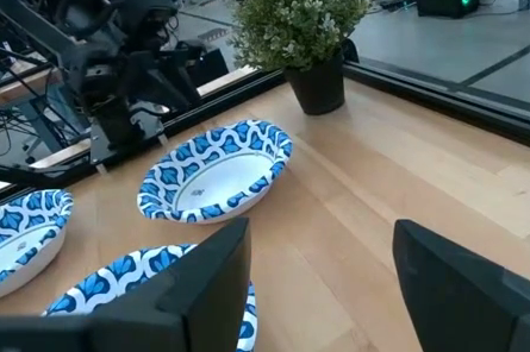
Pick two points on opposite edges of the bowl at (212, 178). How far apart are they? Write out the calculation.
Real size ≈ 17.7 cm
Edge pixels: (138, 205), (290, 147)
Apparent size = √((290 − 138)² + (205 − 147)²) = 163 px
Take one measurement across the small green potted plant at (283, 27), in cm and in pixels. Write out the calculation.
Real size ≈ 13.6 cm
Edge pixels: (235, 15), (341, 43)
Apparent size = √((341 − 235)² + (43 − 15)²) = 110 px
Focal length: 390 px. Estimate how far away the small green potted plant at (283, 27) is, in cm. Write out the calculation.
Distance = focal length × real size / apparent size = 390 × 13.6 / 110 = 48.2 cm
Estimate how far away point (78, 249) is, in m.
0.461
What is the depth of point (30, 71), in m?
1.689
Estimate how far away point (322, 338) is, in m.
0.272
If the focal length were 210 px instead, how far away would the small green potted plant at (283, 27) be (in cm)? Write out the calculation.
Distance = focal length × real size / apparent size = 210 × 13.6 / 110 = 26.0 cm
